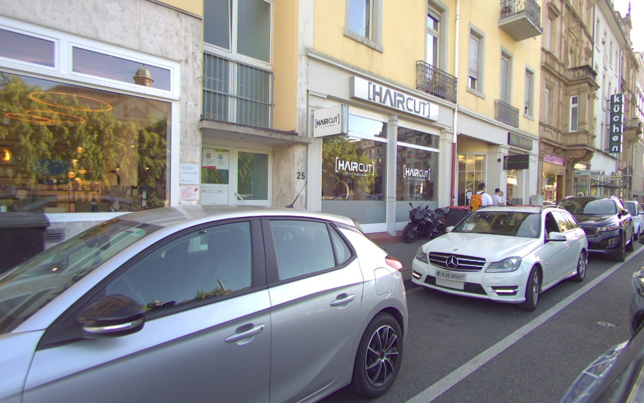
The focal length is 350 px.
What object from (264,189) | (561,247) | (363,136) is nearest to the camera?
(561,247)

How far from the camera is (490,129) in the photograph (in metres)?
14.2

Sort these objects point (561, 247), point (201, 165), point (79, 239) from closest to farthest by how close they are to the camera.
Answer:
1. point (79, 239)
2. point (561, 247)
3. point (201, 165)

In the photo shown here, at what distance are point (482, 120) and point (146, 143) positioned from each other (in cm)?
1208

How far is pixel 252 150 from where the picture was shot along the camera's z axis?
26.0ft

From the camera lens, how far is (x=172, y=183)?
5.94 metres

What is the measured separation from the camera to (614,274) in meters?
7.21

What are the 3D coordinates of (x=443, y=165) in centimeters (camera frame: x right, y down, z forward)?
(422, -119, 1219)

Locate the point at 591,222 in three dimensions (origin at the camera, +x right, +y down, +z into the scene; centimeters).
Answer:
(685, 51, 904)

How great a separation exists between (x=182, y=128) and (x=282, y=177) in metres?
2.62

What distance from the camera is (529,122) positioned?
17.2 metres

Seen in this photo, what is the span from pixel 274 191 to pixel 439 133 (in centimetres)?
692

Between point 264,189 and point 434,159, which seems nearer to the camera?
point 264,189

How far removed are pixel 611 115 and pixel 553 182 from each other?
1653cm

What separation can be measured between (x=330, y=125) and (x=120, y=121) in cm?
616

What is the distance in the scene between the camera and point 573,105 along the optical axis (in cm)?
2150

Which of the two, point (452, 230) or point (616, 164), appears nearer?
point (452, 230)

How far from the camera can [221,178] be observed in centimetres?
741

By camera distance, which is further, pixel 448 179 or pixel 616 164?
pixel 616 164

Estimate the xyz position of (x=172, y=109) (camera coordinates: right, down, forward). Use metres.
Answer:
(-2.52, -1.49, 5.77)

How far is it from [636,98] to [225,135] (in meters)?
49.7

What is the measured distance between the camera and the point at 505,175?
15518mm

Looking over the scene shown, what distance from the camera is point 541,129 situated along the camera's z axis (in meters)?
18.5
